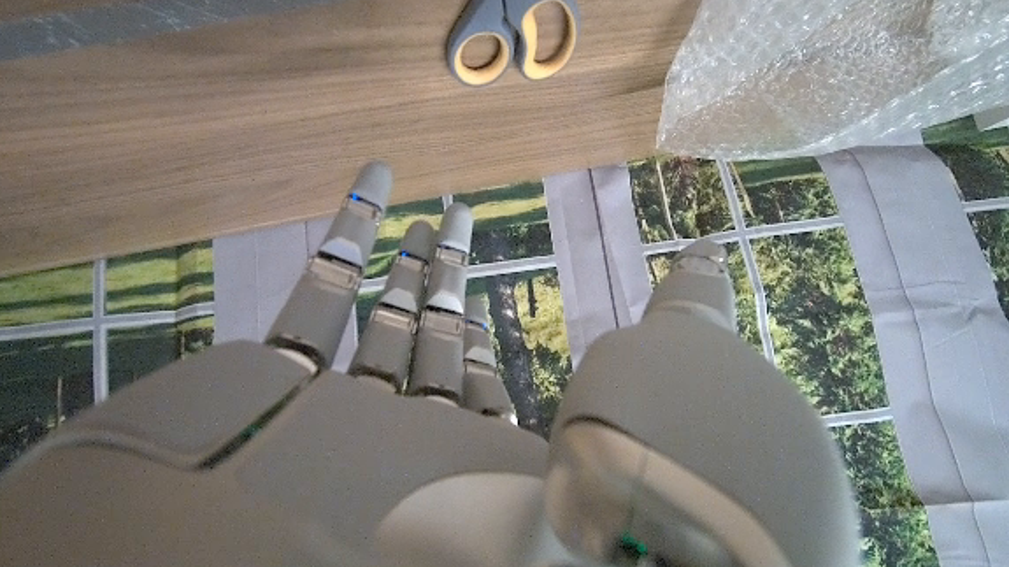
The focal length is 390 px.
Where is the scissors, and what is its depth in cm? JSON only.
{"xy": [499, 16], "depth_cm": 21.7}
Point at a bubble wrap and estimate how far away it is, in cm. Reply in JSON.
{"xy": [830, 62], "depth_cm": 30.5}
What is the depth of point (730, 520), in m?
0.041
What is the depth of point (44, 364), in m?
0.416
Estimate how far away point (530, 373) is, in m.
0.426
